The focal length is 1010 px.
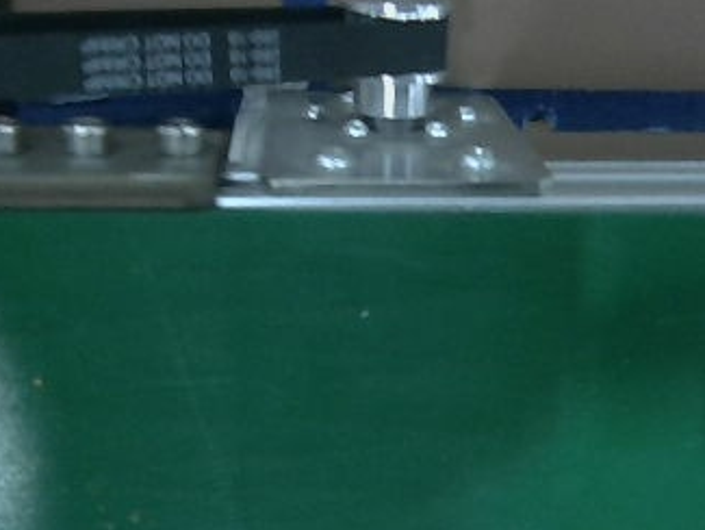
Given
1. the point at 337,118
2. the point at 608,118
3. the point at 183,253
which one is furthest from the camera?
the point at 608,118

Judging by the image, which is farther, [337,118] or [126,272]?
[337,118]

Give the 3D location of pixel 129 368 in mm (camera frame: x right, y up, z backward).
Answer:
(-38, -18, -174)

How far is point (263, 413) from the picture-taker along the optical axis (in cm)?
17.8

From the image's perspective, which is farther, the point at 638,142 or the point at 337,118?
the point at 638,142

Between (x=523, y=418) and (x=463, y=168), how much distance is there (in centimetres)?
4.7

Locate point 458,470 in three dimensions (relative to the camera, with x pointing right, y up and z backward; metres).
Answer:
(0.020, -0.038, -0.185)

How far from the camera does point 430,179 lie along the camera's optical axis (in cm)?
17.0

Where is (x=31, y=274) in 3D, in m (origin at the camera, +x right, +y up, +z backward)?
(-0.052, -0.002, -0.166)

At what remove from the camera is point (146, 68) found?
171 millimetres

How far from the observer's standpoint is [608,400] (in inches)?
7.15

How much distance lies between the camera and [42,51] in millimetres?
165

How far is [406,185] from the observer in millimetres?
170

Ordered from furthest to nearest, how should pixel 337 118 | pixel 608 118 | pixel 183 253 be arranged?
pixel 608 118
pixel 337 118
pixel 183 253

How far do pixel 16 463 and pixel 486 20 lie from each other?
0.440 feet

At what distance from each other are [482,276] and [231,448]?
0.054 metres

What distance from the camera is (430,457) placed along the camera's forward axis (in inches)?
7.22

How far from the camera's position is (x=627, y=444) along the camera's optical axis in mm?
185

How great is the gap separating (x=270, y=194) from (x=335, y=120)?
0.031 meters

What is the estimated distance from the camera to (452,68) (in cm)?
22.8

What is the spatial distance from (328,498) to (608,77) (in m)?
0.117

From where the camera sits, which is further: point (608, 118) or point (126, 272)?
point (608, 118)

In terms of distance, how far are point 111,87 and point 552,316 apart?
3.31 inches
